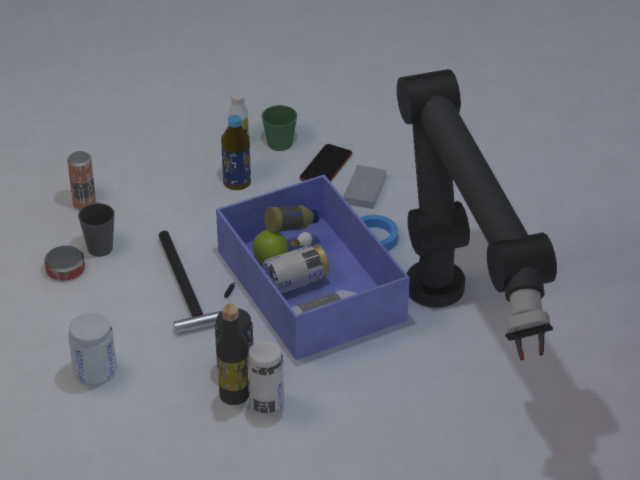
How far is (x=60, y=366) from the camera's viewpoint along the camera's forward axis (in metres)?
3.445

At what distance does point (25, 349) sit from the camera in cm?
348.2

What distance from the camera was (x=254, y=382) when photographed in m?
3.292

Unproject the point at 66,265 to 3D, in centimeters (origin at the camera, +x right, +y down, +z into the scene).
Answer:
(-54.0, 5.4, 362.7)

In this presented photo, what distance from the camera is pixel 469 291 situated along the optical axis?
11.858ft

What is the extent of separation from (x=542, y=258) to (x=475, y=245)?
0.588 m

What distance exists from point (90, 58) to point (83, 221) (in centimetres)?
72.9

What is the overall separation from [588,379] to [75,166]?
120.5cm

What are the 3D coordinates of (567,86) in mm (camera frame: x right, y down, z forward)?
(608, -377, 4184)

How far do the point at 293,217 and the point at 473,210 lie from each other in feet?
1.710

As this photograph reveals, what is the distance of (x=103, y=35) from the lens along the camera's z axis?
435.8 cm

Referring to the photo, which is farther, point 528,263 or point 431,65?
point 431,65

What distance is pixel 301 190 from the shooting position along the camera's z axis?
146.24 inches

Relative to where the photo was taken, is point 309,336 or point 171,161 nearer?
point 309,336

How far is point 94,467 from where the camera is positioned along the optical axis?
323.7cm

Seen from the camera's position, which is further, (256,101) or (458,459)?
(256,101)

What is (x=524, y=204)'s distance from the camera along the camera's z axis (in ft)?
12.585
